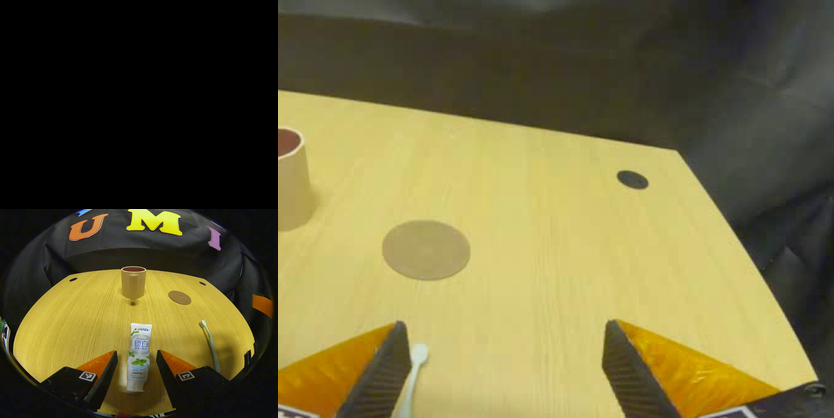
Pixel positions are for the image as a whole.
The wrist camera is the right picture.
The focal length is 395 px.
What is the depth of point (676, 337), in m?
0.327
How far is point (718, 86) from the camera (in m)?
0.631
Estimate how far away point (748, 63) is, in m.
0.595
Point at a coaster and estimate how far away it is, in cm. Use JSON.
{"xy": [425, 248], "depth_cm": 39.6}
